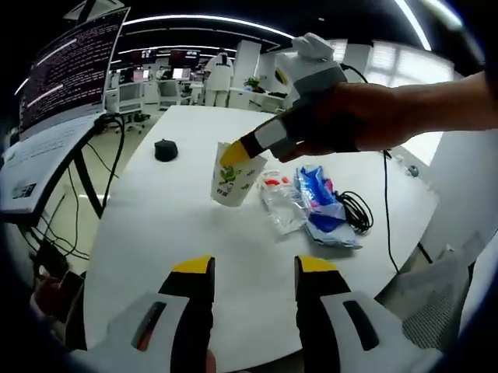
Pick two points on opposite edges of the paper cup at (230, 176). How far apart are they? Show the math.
True size ~ 5.8 cm
Endpoints: (213, 170), (252, 184)
Size in the image = sqrt((252 - 213)**2 + (184 - 170)**2) = 41 px
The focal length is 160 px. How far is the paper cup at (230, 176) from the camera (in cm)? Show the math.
Distance = focal length * true size / size in the image = 160 * 5.8 / 41 = 22.6 cm
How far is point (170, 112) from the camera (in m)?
0.760
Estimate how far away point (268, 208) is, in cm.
30.6
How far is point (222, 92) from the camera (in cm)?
256.8
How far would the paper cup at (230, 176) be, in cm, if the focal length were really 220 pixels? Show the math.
Distance = focal length * true size / size in the image = 220 * 5.8 / 41 = 31.1 cm
